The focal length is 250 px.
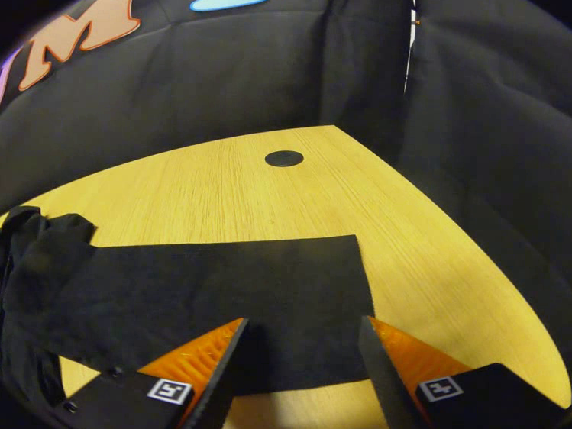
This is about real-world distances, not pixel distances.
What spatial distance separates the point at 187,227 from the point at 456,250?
0.873 ft

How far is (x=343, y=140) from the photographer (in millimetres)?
425

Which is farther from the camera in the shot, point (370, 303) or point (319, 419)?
point (370, 303)

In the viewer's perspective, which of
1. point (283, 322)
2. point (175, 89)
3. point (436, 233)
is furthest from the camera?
point (175, 89)

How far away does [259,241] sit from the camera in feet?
0.722

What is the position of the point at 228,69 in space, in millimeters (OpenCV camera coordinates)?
(-123, -358, 446)

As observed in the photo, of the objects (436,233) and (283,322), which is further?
(436,233)

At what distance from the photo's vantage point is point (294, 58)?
0.460 m

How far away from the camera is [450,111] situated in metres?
0.472

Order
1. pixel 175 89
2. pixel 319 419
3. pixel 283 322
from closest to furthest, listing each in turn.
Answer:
1. pixel 319 419
2. pixel 283 322
3. pixel 175 89

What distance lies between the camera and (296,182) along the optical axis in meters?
0.304

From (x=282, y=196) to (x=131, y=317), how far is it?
204mm

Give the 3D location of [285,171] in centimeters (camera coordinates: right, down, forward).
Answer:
(-0.1, -6.5, 33.0)

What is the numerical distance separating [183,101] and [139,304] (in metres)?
0.481

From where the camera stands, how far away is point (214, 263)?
0.200 meters

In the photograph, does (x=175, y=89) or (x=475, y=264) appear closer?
(x=475, y=264)

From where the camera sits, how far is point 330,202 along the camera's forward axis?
266 mm

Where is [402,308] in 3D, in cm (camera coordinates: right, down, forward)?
(8.4, 7.3, 15.4)

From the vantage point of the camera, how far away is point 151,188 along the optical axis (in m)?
0.326

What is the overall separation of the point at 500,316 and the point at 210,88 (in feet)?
2.030

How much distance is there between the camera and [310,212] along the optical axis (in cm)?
25.2

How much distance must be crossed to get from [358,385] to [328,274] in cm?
9.7
